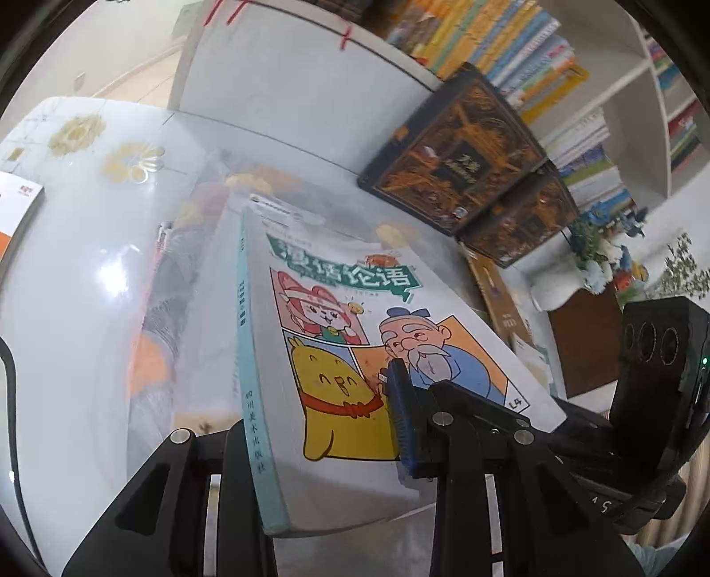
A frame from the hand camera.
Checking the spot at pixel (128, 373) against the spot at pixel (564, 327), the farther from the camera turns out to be the spot at pixel (564, 327).
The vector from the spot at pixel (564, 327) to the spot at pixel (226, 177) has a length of 34 inches.
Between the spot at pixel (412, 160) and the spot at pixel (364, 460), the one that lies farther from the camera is the spot at pixel (412, 160).
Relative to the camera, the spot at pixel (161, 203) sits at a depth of 7 inches.
